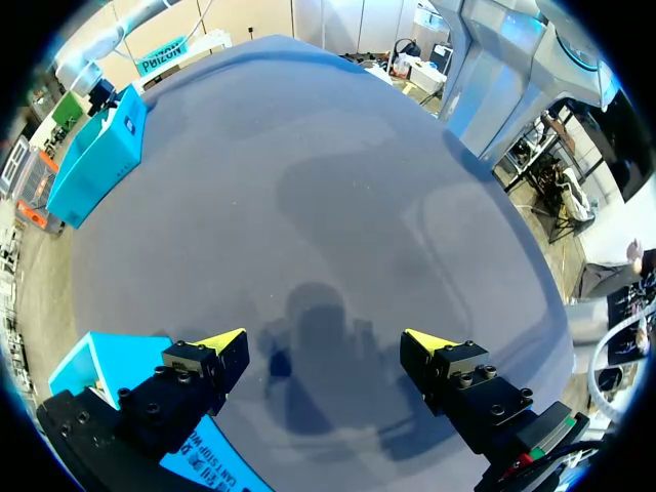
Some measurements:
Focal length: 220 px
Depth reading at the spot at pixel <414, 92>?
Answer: 167.5 cm
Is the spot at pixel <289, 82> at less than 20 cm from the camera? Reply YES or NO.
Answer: NO
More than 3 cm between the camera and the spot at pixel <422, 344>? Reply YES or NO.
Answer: YES
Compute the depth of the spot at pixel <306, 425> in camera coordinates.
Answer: 20.2 cm
